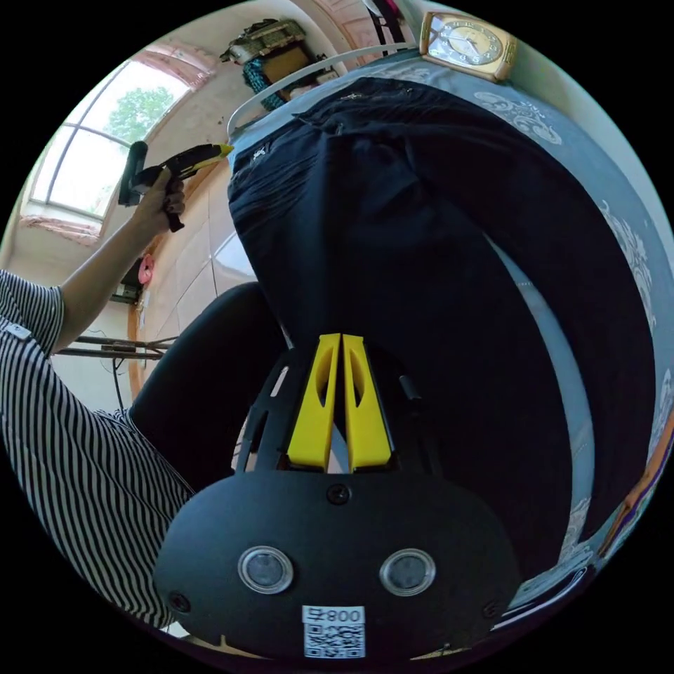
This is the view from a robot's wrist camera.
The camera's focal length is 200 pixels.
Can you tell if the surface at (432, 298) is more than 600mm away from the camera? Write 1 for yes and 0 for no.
0
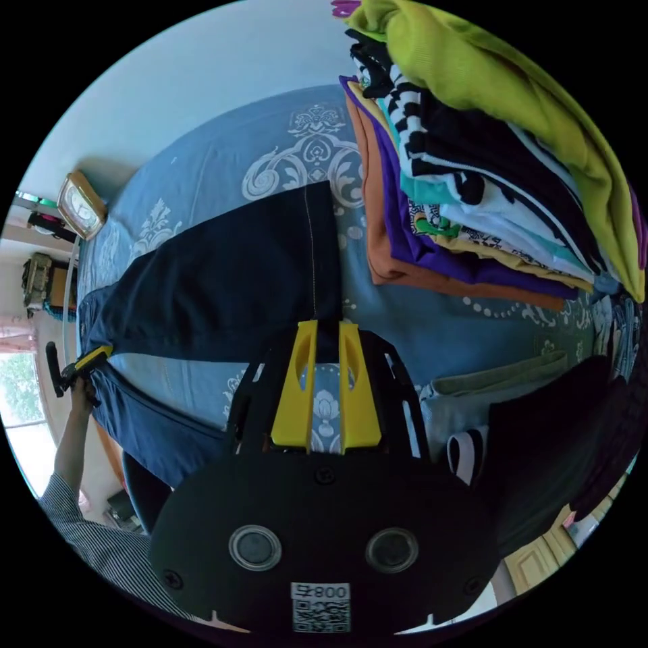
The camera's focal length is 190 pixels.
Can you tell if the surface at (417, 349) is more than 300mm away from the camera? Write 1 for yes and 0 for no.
0
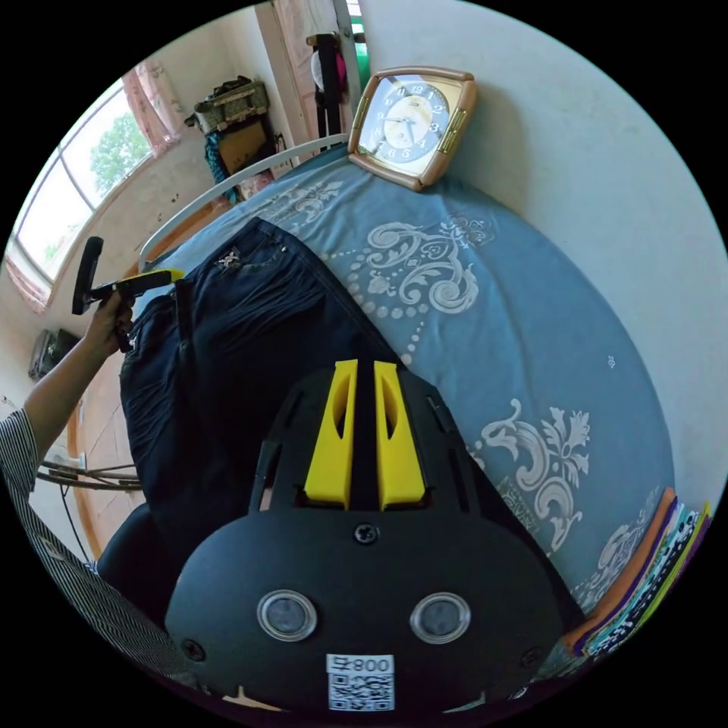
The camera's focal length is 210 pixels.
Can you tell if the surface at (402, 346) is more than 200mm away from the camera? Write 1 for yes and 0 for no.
1
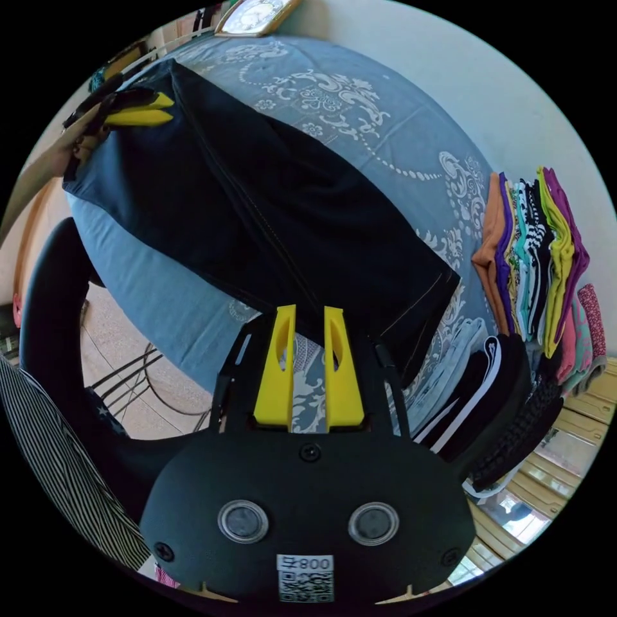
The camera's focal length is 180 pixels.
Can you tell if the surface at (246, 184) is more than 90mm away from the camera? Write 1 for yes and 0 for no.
1
